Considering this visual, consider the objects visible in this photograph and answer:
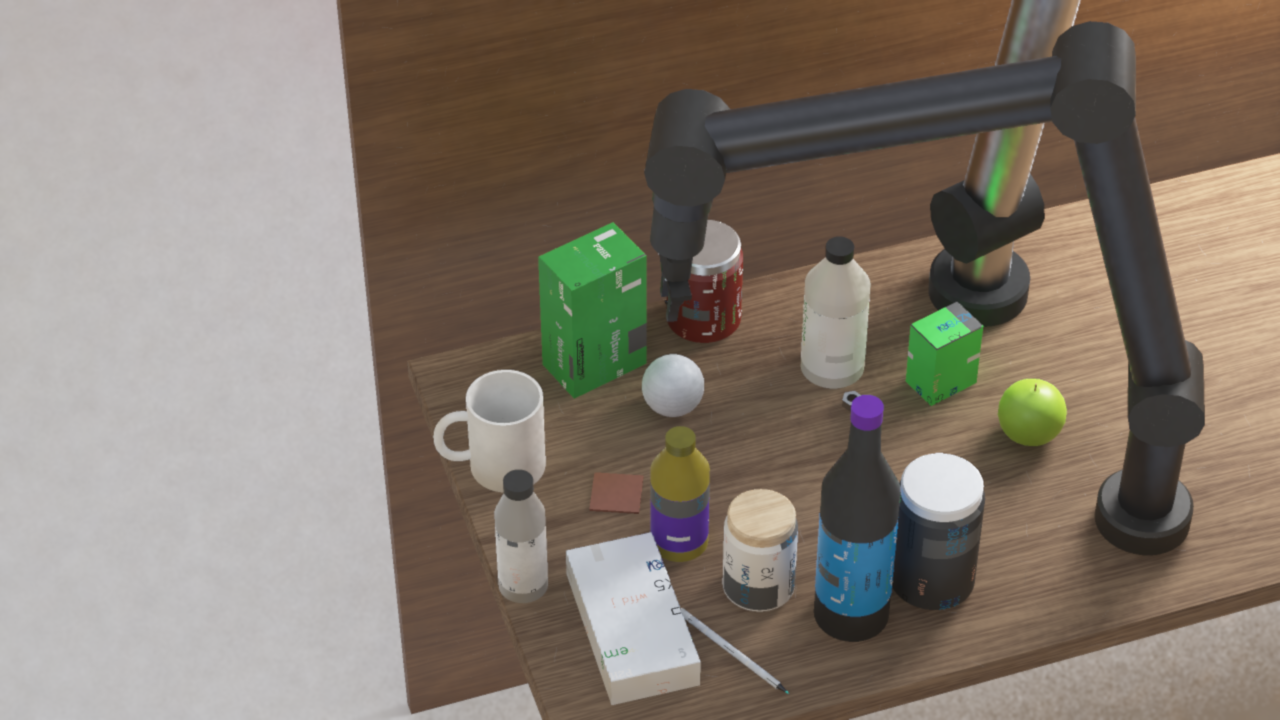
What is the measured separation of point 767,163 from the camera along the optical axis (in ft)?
8.539

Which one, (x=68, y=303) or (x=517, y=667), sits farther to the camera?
(x=68, y=303)

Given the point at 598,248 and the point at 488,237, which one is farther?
the point at 488,237

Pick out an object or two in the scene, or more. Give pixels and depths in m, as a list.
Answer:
- tile [616, 493]: 2.957 m
- jar [760, 550]: 2.779 m

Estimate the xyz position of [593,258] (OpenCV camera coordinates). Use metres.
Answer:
(-0.049, -0.107, 2.974)

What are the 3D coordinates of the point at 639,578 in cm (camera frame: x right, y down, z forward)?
(-0.1, 21.9, 283.0)

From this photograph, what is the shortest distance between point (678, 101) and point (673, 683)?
57.4cm

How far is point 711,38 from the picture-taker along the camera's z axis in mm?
3097

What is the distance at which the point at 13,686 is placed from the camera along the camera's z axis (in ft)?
12.413

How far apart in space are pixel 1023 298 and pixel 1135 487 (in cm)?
34.2

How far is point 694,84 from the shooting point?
313.6cm

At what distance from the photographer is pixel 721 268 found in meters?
3.038

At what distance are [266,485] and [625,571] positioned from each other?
4.287ft

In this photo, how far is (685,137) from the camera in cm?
258.8

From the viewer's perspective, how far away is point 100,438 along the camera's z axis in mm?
4101

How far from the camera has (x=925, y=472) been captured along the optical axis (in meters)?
2.779

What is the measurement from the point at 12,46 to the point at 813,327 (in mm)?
2169

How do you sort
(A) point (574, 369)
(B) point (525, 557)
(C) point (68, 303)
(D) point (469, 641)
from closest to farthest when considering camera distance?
(B) point (525, 557), (A) point (574, 369), (D) point (469, 641), (C) point (68, 303)
